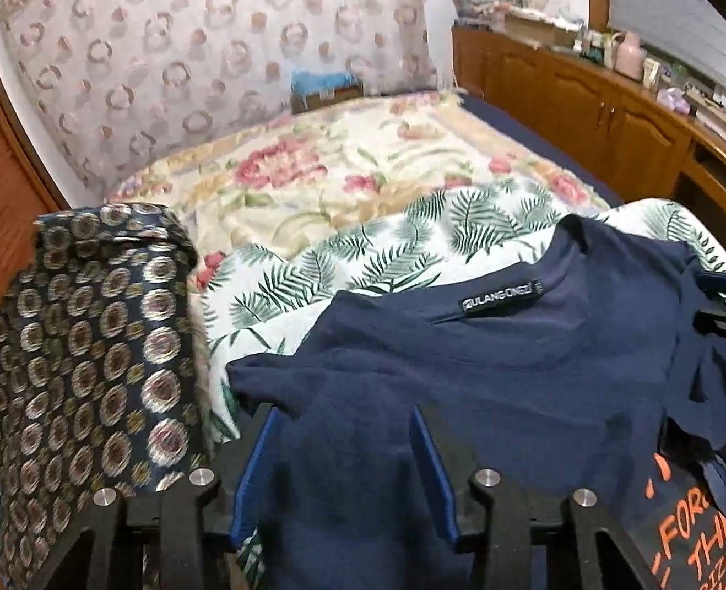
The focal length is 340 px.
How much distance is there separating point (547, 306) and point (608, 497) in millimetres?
117

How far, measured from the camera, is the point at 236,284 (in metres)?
0.48

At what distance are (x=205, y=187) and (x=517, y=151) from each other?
2.866 feet

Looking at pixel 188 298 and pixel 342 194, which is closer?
pixel 188 298

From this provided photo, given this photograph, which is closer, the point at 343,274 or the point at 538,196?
the point at 343,274

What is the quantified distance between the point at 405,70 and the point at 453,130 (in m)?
1.08

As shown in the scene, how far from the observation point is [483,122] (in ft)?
3.29

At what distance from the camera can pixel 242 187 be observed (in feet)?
2.63

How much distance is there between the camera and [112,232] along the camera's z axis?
0.452 feet

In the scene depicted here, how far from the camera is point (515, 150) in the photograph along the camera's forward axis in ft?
2.83

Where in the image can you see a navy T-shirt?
(518,356)

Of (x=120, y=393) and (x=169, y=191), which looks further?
(x=169, y=191)

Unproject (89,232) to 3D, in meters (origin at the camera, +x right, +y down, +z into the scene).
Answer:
(-0.140, -0.037, 0.133)

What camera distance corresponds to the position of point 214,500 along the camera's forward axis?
0.208 ft

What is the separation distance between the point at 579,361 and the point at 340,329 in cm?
13.5

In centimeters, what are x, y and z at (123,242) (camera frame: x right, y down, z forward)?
(-11.9, -3.0, 13.9)

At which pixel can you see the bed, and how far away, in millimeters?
(330, 168), 817 millimeters

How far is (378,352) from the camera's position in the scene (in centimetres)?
17.0

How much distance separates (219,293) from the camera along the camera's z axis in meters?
0.47
